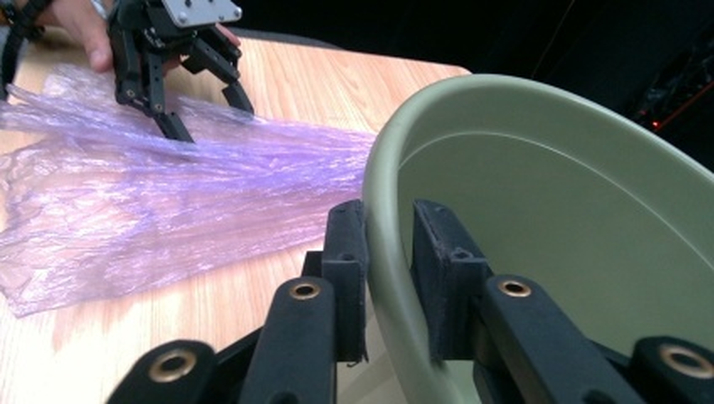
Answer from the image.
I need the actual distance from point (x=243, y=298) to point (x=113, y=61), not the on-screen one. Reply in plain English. The 3D distance between point (x=243, y=298) and point (x=113, y=61) comes to 9.1 inches.
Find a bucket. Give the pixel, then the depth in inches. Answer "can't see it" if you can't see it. (x=539, y=209), 9.0 inches
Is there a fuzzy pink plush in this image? No
